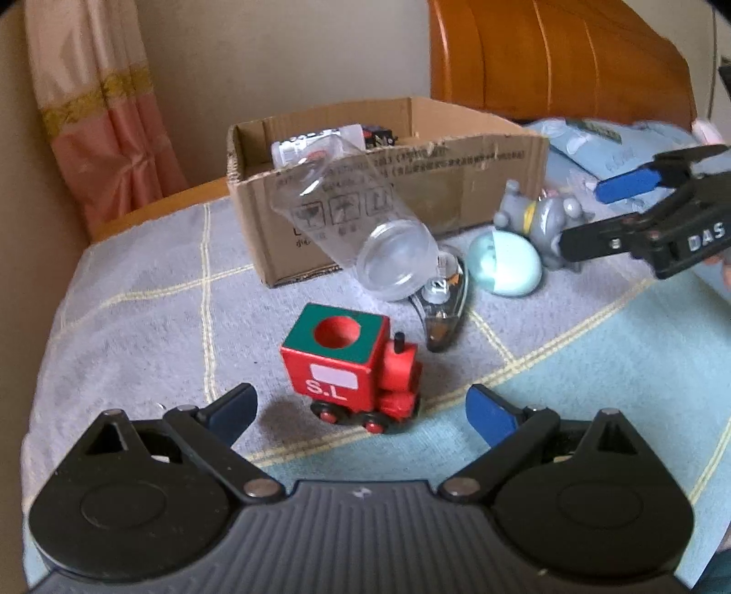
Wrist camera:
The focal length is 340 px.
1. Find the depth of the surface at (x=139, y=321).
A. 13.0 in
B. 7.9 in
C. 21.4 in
B.
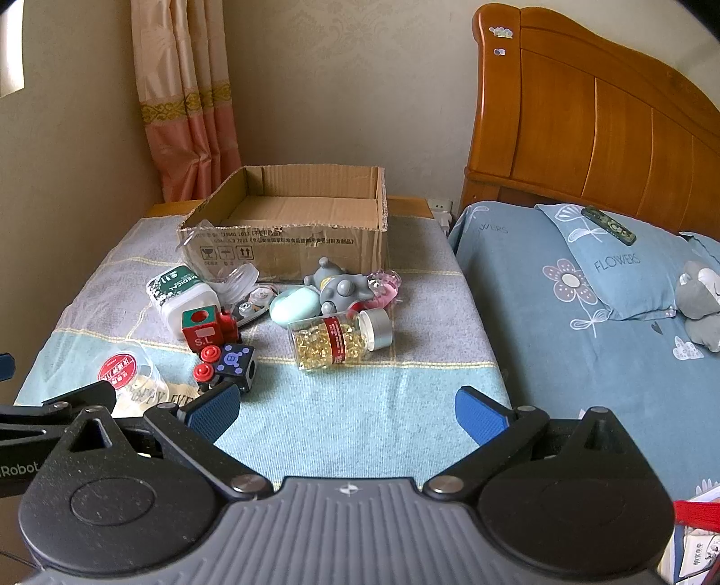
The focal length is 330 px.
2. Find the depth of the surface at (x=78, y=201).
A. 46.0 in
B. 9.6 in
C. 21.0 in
C.
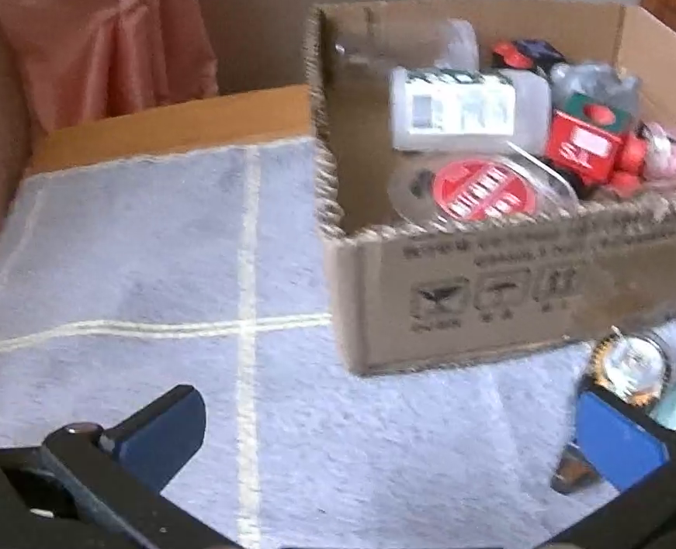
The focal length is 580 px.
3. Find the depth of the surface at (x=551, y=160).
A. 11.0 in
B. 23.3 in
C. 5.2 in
A.
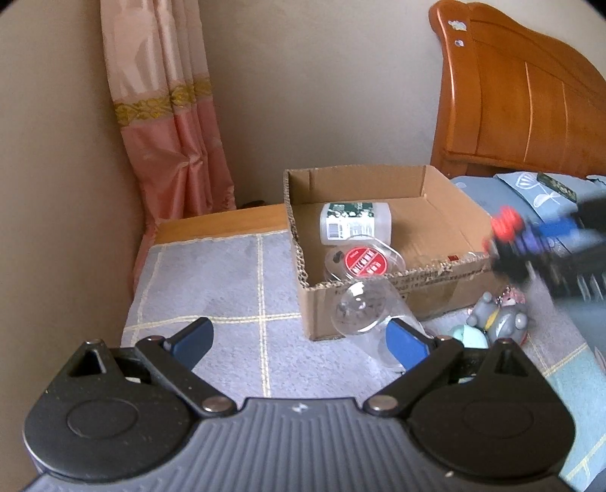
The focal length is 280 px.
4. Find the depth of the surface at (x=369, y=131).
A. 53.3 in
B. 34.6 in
B.
